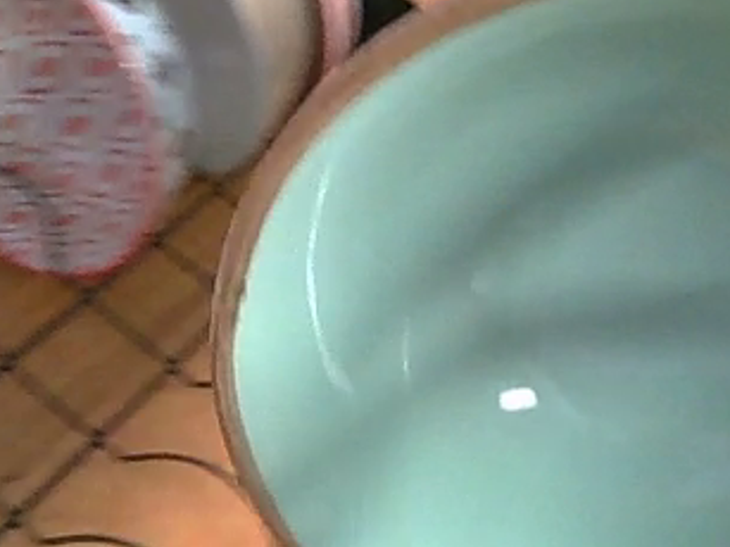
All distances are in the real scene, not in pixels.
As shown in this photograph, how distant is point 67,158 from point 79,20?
49 millimetres

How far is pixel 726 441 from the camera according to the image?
0.149 meters

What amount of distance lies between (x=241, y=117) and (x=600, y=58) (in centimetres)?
22.9

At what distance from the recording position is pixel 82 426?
1.003ft

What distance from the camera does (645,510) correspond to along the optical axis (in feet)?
0.504

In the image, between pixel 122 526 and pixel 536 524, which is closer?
pixel 536 524

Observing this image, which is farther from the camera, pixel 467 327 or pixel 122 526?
pixel 122 526

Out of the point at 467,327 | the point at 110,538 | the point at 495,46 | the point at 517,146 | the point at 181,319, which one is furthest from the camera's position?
the point at 181,319

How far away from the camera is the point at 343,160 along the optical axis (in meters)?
0.117

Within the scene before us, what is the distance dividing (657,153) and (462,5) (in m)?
0.041

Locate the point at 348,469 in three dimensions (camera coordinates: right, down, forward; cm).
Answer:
(-0.3, 3.1, 14.7)

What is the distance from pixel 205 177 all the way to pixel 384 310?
0.244 metres

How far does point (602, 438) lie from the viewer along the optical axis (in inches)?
6.12

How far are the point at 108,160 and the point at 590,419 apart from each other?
0.750 ft

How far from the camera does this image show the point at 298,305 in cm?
13.2

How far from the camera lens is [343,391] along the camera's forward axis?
0.476 ft

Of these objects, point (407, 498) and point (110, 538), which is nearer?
point (407, 498)

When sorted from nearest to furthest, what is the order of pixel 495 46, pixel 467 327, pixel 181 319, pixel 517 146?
pixel 495 46 → pixel 517 146 → pixel 467 327 → pixel 181 319

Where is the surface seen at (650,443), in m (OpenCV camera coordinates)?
(0.047, 0.028, 0.154)

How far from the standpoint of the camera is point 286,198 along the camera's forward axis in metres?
0.117

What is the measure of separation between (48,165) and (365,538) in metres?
0.236

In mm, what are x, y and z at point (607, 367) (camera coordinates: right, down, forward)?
(40, 15, 151)

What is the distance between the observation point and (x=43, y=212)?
0.332 m
